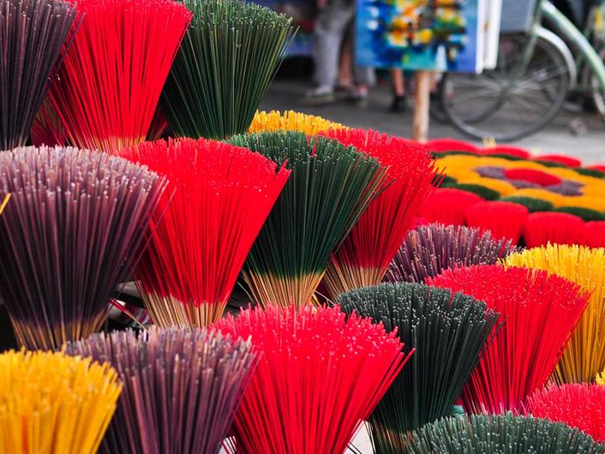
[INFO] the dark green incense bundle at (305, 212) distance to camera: 2.1 m
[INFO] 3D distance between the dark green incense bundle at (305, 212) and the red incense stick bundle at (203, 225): 0.2 m
